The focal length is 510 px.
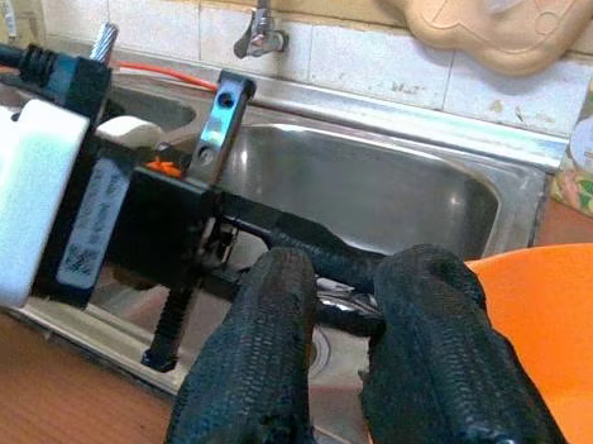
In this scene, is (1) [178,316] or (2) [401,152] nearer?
(1) [178,316]

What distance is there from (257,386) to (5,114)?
140mm

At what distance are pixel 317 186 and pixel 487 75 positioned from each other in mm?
229

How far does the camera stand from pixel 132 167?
0.451 feet

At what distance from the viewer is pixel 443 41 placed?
559 mm

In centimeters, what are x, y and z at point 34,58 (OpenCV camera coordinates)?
(-7.4, -4.6, 14.4)

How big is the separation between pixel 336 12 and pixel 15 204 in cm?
59.2

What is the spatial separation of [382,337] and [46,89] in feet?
0.383

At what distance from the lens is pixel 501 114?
569mm

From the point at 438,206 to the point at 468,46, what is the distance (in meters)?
0.180

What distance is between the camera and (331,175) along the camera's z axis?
600 millimetres

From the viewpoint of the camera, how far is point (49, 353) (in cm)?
26.2

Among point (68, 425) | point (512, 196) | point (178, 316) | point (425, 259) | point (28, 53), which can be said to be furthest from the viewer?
point (512, 196)

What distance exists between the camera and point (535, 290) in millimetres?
250

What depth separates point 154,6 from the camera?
30.08 inches

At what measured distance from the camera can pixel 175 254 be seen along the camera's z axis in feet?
0.507

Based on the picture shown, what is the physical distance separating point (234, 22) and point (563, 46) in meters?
0.419

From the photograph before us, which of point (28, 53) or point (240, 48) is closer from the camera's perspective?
point (28, 53)

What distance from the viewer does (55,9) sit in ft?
2.853

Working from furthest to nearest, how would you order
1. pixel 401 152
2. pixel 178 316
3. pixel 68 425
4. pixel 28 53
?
1. pixel 401 152
2. pixel 68 425
3. pixel 178 316
4. pixel 28 53

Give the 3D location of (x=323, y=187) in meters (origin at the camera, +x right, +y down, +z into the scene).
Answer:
(0.032, -0.041, 0.609)

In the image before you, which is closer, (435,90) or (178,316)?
(178,316)

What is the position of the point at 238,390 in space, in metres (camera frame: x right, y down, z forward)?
(-0.007, 0.020, 0.061)
